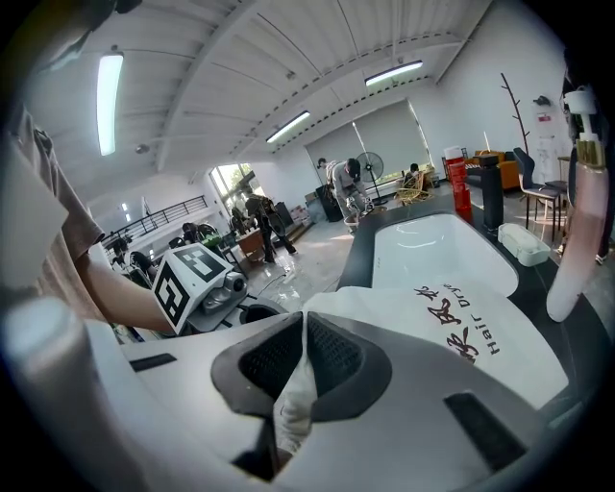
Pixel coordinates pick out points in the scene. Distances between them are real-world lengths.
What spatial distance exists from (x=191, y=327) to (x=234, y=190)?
626.3cm

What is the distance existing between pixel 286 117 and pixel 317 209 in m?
2.725

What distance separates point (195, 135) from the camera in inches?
74.68

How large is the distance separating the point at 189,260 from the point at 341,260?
2.001 meters

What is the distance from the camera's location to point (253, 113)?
2235 millimetres

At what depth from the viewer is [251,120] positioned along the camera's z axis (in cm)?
243.1

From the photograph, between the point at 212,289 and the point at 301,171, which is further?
the point at 301,171

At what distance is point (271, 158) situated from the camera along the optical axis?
15.362 feet

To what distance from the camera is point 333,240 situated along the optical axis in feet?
9.268

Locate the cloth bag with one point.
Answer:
(433,327)

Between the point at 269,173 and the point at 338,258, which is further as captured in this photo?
the point at 269,173

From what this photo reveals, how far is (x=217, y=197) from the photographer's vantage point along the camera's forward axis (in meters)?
5.330

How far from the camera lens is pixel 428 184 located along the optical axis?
9.918 ft

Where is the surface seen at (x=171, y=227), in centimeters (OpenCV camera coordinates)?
(-521.0, -58.8, 437.9)

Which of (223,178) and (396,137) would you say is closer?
(396,137)

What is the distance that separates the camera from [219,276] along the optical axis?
153mm

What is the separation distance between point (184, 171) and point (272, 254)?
9.296 feet

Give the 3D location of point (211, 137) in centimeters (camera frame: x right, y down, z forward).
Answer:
(-197.0, -217.6, 230.4)
